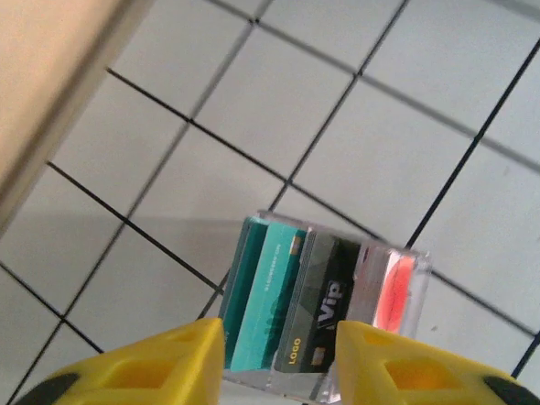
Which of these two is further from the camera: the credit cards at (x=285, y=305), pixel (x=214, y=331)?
The credit cards at (x=285, y=305).
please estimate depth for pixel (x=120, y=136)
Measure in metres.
About 0.318 metres.
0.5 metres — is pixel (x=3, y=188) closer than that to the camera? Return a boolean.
True
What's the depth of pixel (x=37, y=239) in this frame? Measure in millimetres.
About 321 millimetres.
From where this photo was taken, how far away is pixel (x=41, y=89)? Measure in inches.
About 12.9 inches.
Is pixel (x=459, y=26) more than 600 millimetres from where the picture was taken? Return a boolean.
False
